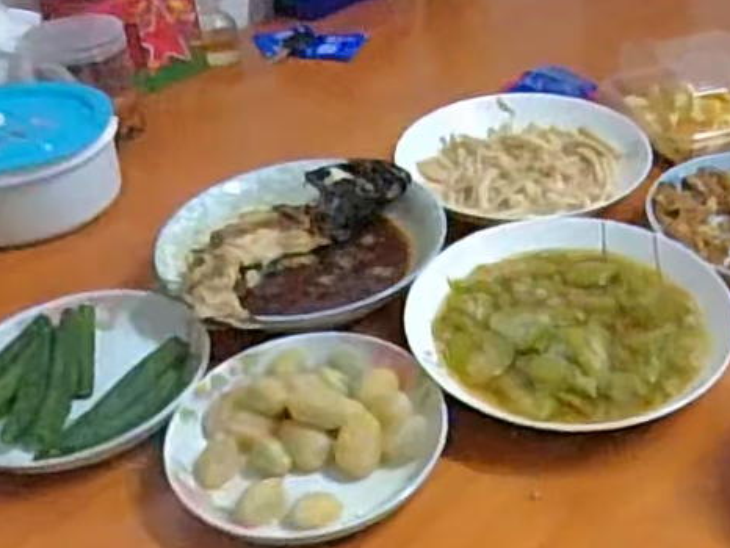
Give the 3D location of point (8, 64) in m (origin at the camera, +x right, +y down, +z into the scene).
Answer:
(-0.311, -0.186, 0.878)

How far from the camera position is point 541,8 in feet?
3.966

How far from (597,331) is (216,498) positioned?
0.247 meters

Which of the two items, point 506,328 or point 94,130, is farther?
point 94,130

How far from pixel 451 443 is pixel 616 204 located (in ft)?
0.891

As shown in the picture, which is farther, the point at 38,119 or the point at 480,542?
the point at 38,119

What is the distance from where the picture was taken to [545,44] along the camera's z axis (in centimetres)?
117.2

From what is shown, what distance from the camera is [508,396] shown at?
0.556m

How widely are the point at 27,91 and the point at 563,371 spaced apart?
1.702 feet

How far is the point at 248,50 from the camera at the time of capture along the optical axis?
1061 millimetres

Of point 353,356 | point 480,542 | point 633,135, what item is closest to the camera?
point 480,542

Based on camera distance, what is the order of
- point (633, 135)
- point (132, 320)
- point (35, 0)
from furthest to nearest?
point (35, 0), point (633, 135), point (132, 320)

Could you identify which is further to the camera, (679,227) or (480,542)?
(679,227)

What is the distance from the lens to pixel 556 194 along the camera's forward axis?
0.741 meters

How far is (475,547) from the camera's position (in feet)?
1.629

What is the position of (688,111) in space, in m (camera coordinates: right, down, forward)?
(0.278, -0.139, 0.783)

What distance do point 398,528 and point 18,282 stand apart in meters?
0.392

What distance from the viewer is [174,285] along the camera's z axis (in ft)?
2.127

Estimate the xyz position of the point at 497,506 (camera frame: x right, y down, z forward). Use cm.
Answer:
(7.2, 12.4, 50.8)

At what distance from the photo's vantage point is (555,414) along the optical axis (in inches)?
21.38

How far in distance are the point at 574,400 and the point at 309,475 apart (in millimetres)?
156

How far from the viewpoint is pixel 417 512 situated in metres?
0.515

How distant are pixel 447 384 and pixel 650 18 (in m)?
0.762
